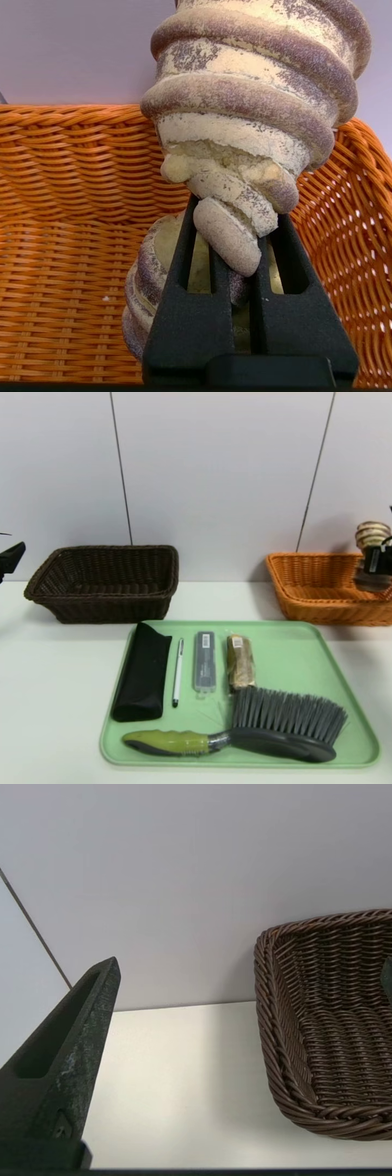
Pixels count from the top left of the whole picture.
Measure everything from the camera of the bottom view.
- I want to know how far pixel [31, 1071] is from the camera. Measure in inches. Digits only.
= 3.1
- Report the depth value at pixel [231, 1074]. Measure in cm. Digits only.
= 34.2
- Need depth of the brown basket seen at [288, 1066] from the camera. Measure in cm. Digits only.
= 22.0
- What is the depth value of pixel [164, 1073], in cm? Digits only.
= 36.0
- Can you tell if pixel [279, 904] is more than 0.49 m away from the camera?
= No
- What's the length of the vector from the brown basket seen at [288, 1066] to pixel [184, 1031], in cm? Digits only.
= 19.0
